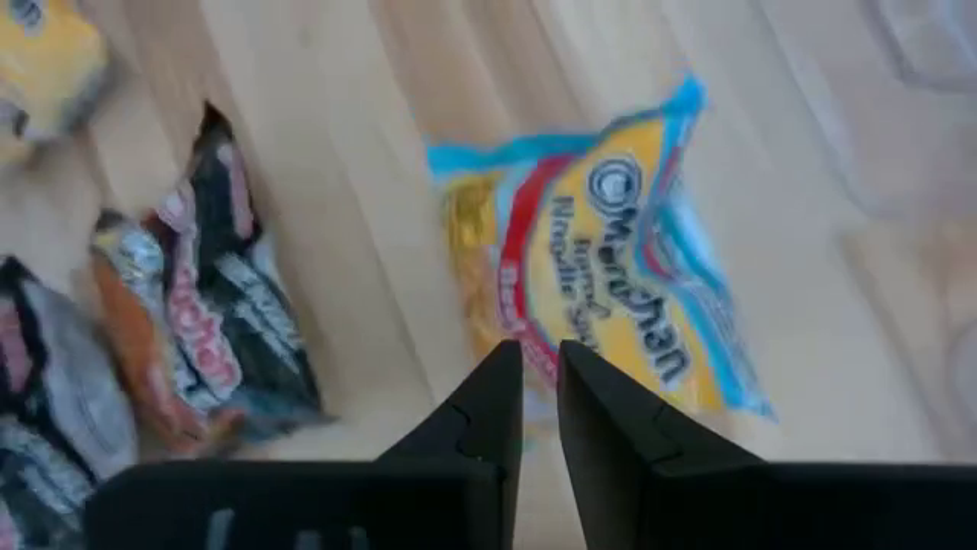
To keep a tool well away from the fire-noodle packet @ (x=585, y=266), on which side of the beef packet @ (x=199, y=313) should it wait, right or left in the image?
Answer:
left
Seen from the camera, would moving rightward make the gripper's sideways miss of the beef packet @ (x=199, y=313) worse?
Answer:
yes
